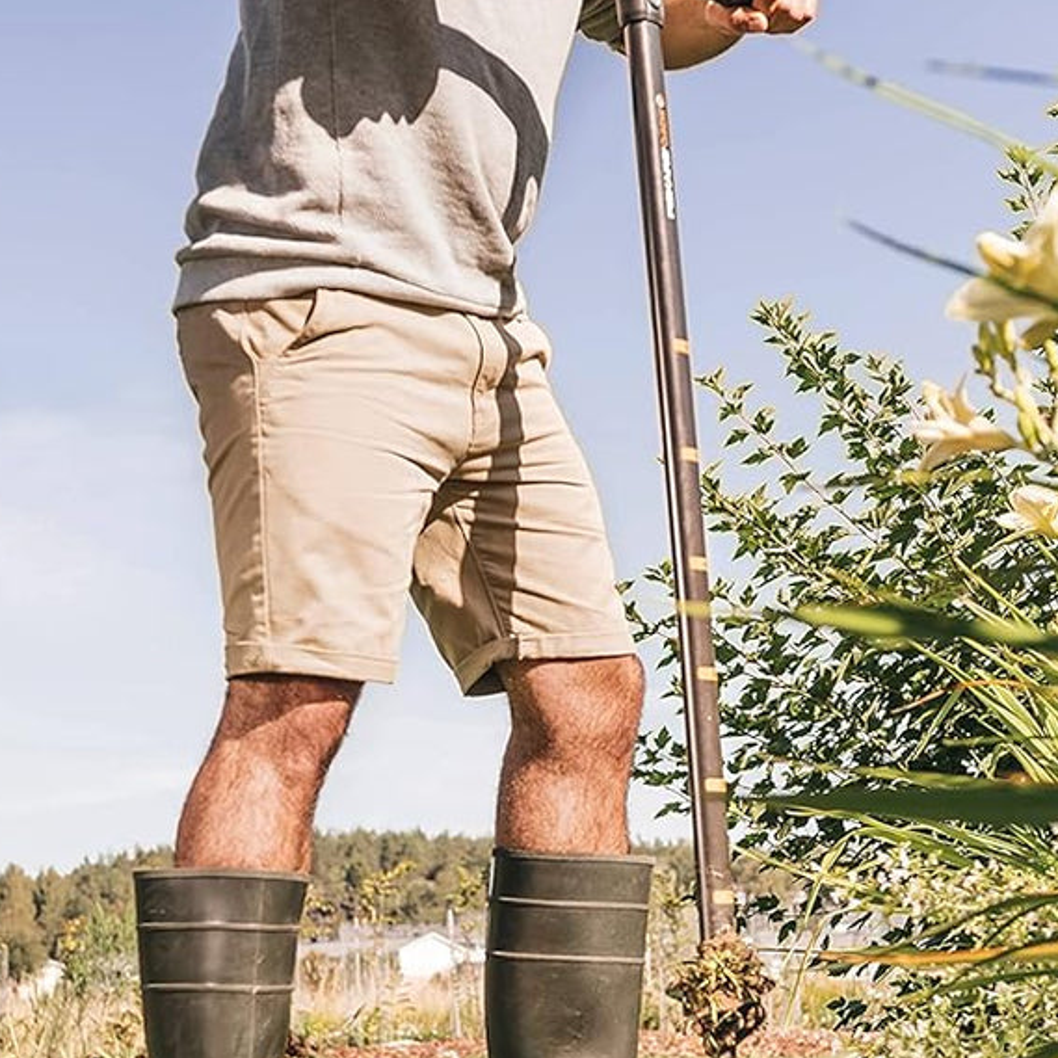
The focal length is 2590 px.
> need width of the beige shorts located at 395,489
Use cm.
43cm
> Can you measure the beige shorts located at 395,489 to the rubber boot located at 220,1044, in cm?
57cm
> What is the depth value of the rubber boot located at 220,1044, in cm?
242cm
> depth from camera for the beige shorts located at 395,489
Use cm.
256cm
